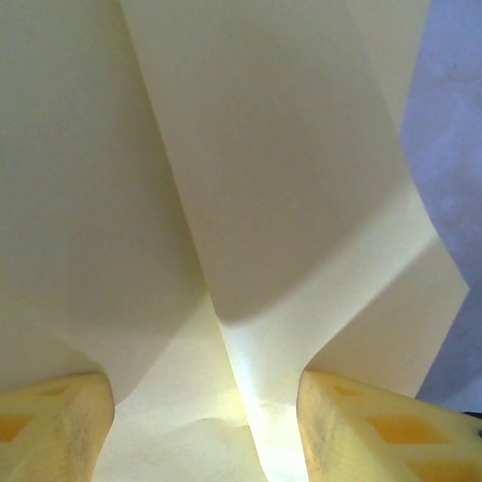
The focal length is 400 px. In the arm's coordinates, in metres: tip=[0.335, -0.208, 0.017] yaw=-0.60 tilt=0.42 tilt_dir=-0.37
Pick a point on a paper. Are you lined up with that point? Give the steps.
Paper: pixel (64, 248)
Spot straight below the gripper: (192, 378)
Error right in the image ≈ -0.026 m
Error up in the image ≈ 0.038 m
Image right, in the arm's axes = (cos(yaw), sin(yaw)) = (cos(-0.60), sin(-0.60)) = (0.825, -0.565)
Image up, in the arm's axes = (-sin(yaw), cos(yaw)) = (0.565, 0.825)
Move = error right × image right + error up × image up = -0.026 × (0.825, -0.565) + 0.038 × (0.565, 0.825) = (0.000, 0.046) m
Target = tip + move = (0.335, -0.208) + (0.000, 0.046) = (0.335, -0.162) m
Distance to move = √(0.000² + 0.046²) = 0.046 m
Lined up (within 0.02 m)? 0.046 ≥ 0.02, so no
